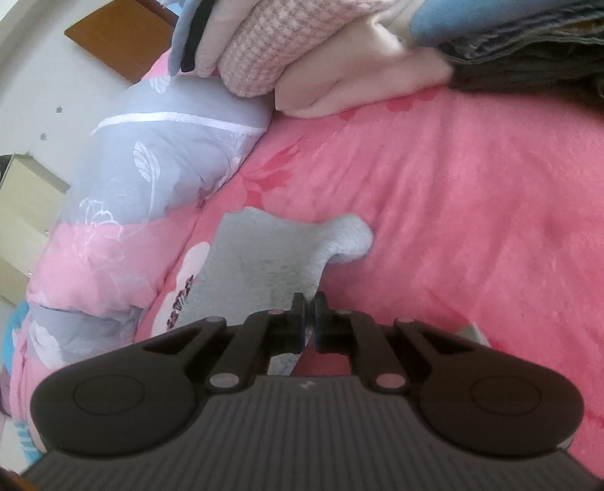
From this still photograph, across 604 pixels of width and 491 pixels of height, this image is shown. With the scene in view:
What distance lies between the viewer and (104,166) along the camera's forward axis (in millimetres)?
308

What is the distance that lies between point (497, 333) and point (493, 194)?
7.5 centimetres

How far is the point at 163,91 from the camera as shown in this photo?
1.035 ft

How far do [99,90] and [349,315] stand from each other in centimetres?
270.7

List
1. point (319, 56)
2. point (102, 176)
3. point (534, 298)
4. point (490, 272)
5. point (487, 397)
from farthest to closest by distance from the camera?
1. point (102, 176)
2. point (319, 56)
3. point (490, 272)
4. point (534, 298)
5. point (487, 397)

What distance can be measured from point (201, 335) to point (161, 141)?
33.8 centimetres

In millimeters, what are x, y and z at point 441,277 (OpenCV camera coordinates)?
(68, 17, 131)

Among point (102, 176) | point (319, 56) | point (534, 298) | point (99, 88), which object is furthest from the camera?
point (99, 88)

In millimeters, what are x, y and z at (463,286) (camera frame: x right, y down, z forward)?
(75, 21, 119)

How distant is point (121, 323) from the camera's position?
374 millimetres

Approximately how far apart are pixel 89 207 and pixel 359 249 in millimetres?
376

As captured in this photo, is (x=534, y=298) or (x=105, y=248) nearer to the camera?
(x=534, y=298)

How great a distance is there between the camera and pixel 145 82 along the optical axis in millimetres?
327

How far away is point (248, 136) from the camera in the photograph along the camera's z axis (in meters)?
0.385

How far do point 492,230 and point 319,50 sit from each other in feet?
0.670

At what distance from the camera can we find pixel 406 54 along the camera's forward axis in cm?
17.3

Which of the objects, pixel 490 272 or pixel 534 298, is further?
pixel 490 272

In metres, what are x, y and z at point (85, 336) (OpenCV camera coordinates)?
(-0.379, 0.159, 0.348)

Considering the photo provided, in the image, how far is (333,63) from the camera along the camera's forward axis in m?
0.210

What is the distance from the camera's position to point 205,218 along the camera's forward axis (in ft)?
1.333

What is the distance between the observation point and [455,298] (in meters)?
0.120

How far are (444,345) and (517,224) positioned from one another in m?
0.082
